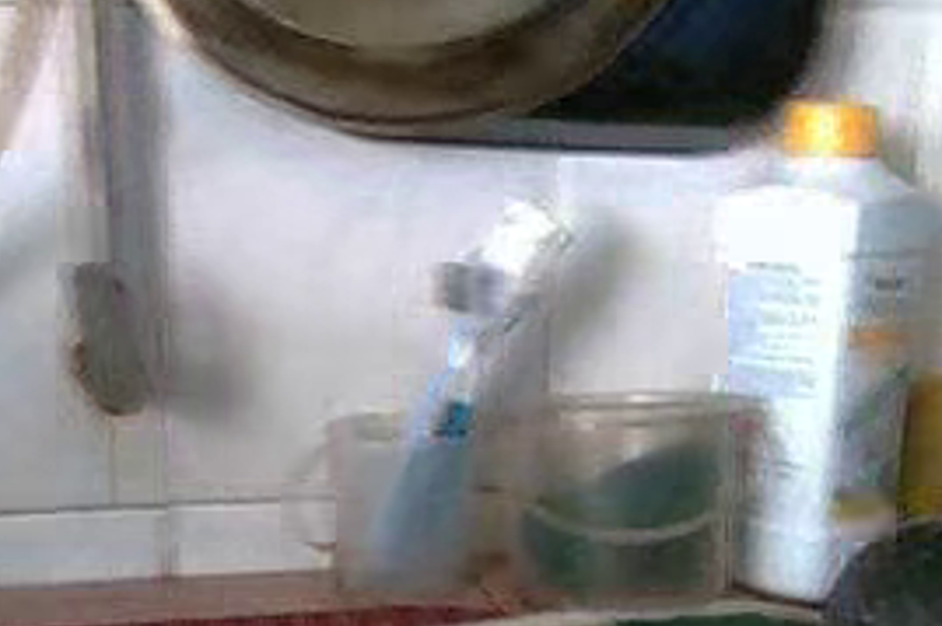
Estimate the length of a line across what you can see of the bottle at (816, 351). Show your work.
Real size ≈ 8.4 cm
Edges: (726, 351), (915, 351)
Apparent size = 915 − 726 = 189 px
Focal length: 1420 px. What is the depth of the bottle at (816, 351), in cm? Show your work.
Distance from the camera = focal length × real size / apparent size = 1420 × 8.4 / 189 = 63.1 cm
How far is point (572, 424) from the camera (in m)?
0.605
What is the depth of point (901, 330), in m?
0.638
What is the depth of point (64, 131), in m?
0.639
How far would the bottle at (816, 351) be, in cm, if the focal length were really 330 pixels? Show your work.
Distance from the camera = focal length × real size / apparent size = 330 × 8.4 / 189 = 14.7 cm
